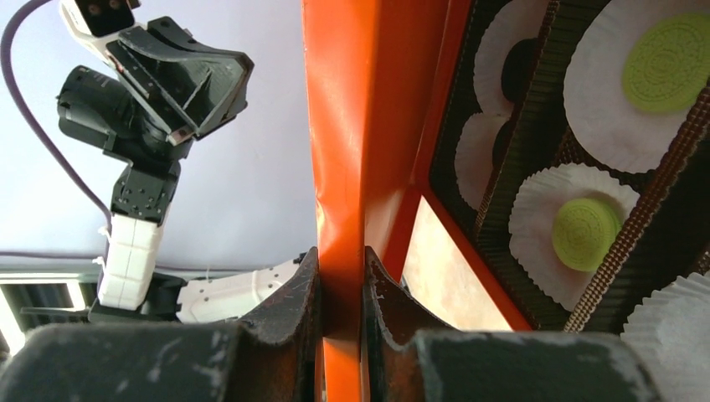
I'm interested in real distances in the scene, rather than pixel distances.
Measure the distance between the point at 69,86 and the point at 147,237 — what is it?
19.1 cm

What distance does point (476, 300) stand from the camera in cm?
35.2

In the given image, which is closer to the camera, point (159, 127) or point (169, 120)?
point (169, 120)

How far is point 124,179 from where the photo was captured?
1.305 ft

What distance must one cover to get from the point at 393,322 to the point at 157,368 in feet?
0.169

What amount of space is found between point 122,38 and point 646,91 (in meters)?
0.366

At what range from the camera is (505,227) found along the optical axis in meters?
0.282

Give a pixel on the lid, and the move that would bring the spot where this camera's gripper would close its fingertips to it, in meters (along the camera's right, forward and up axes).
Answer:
(339, 167), offset (0.000, -0.061, 0.029)

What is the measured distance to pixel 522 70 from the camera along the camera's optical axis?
28.0 cm

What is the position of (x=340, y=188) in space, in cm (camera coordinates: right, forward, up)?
(-0.4, 9.1, 0.4)

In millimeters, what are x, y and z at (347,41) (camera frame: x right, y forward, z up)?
(-2, 74, 33)

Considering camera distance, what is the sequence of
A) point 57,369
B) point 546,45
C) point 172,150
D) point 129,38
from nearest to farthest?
1. point 57,369
2. point 546,45
3. point 129,38
4. point 172,150

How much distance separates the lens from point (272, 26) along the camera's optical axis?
0.660 metres

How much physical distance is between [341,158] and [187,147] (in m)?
0.366

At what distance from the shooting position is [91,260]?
0.822m

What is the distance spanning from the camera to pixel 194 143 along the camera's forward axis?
29.62 inches

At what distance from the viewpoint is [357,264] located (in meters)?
0.103

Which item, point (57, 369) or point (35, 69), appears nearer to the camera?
point (57, 369)
